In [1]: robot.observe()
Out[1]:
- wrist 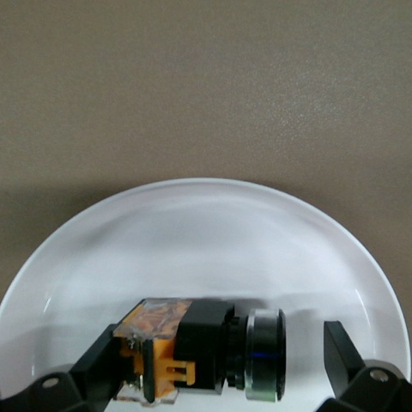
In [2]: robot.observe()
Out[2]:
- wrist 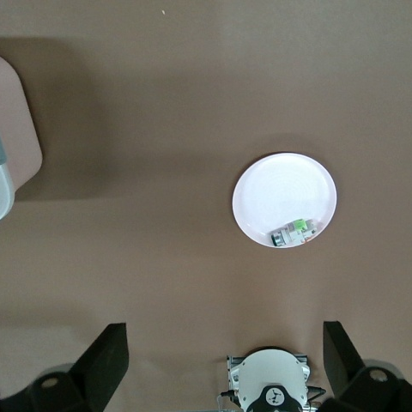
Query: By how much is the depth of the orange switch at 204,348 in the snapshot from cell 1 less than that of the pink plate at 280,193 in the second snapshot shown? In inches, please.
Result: 18.4 inches
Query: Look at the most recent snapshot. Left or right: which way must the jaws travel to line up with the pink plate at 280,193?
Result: right
